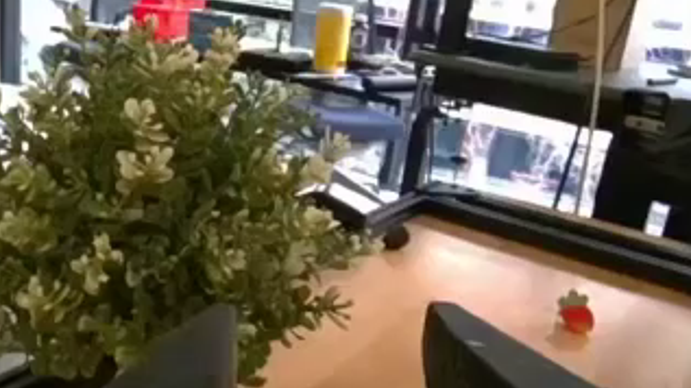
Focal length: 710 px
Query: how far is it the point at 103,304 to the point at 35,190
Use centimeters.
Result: 5.0 centimeters
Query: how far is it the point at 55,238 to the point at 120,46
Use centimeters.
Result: 8.5 centimeters
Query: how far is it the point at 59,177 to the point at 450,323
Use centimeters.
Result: 21.0 centimeters
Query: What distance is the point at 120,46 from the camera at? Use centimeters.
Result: 28.5 centimeters
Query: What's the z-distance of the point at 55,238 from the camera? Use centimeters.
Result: 25.2 centimeters
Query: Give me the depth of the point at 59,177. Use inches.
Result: 10.4 inches
